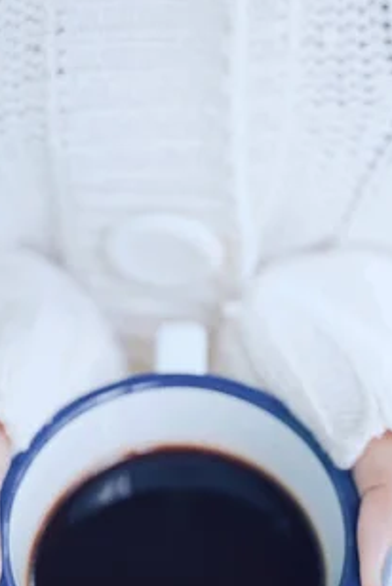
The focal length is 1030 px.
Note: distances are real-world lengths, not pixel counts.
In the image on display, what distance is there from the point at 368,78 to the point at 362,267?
11cm

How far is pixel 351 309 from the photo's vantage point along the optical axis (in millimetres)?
522

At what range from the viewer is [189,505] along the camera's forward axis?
0.41m

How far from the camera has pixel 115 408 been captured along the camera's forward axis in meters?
0.39

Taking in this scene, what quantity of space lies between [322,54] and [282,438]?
0.58 ft

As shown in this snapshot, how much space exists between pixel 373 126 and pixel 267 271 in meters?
0.10

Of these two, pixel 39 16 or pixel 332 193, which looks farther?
pixel 332 193

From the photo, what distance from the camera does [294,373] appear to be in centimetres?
49

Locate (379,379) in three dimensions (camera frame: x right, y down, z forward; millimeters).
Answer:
(83, 39, 467)

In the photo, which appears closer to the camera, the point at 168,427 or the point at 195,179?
the point at 168,427

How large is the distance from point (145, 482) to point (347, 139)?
194mm

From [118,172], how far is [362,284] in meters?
0.14

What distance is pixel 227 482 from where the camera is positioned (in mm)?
410

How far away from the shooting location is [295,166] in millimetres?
501

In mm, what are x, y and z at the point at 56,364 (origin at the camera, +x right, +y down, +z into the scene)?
(-68, 35, 500)

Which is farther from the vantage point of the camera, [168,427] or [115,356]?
[115,356]

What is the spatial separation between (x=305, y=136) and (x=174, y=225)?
76 millimetres

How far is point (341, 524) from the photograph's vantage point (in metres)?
0.37

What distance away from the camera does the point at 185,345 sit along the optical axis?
52 centimetres

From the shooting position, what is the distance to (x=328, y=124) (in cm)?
49

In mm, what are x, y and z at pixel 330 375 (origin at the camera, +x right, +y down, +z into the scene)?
(63, 39, 482)
